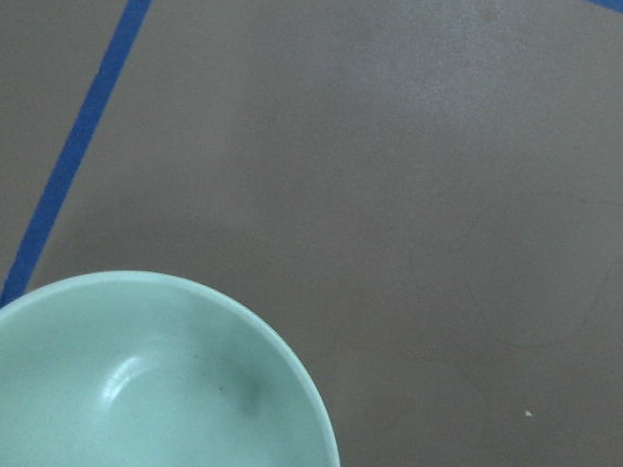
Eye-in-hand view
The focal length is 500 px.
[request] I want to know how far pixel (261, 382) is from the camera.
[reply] 7.5 inches
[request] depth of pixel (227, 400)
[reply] 7.8 inches
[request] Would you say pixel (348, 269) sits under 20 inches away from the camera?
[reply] yes
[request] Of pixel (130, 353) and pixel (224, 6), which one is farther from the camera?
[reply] pixel (224, 6)
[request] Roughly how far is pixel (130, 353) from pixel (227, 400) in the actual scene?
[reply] 1.7 inches
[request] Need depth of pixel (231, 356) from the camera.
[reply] 7.6 inches
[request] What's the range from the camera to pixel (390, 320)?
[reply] 8.6 inches
